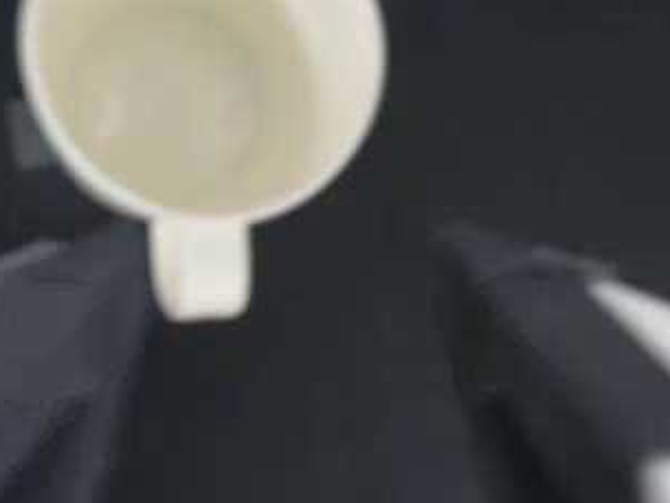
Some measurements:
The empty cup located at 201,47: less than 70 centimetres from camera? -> Yes.
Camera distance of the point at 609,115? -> 40.5 centimetres.
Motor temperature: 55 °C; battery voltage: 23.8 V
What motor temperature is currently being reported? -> The reported motor temperature is 55 °C.
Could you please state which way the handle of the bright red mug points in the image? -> The mug is not red but off-white, and its handle points toward the bottom of the image.
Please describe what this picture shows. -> The picture shows an off-white mug viewed from above on a dark surface, with two dark gripper fingers extending in from the lower left and lower right.
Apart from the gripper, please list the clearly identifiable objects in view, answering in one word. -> Mug
